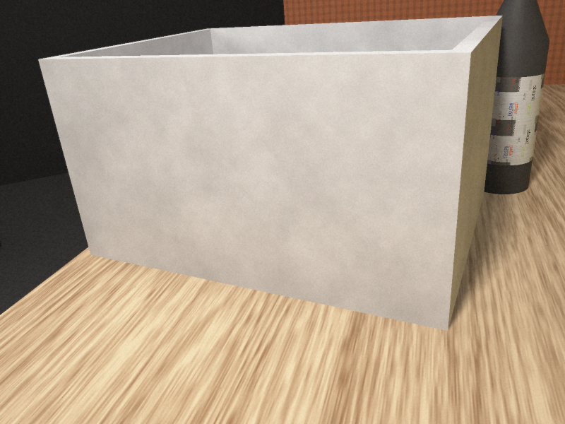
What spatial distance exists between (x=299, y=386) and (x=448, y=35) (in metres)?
0.438

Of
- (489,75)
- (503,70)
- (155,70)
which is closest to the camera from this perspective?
(155,70)

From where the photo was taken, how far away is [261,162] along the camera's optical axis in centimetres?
41.7

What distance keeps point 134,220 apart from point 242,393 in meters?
0.236

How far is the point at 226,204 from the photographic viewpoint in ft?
1.483

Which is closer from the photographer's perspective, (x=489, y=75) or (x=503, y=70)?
(x=489, y=75)

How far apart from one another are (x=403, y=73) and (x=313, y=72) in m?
0.067

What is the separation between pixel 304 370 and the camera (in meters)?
0.374

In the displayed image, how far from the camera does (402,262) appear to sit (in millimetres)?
396

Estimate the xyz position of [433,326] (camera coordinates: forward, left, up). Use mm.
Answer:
(408, -126, -95)

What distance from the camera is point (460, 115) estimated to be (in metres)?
0.331

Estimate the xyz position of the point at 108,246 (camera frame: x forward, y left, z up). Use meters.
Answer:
(0.552, 0.196, -0.039)

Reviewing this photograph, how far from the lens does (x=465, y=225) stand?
44.0 centimetres

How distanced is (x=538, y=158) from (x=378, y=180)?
498 millimetres

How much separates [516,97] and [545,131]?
13.56 inches

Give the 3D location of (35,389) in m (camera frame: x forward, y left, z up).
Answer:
(0.377, 0.190, -0.136)

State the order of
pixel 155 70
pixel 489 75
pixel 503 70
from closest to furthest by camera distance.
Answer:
pixel 155 70 → pixel 489 75 → pixel 503 70

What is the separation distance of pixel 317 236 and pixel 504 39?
0.354 meters

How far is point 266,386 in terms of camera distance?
362 mm

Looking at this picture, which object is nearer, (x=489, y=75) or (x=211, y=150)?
(x=211, y=150)

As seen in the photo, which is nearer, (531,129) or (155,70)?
(155,70)

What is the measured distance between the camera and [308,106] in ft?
1.236

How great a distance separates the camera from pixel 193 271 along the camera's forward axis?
50.8cm
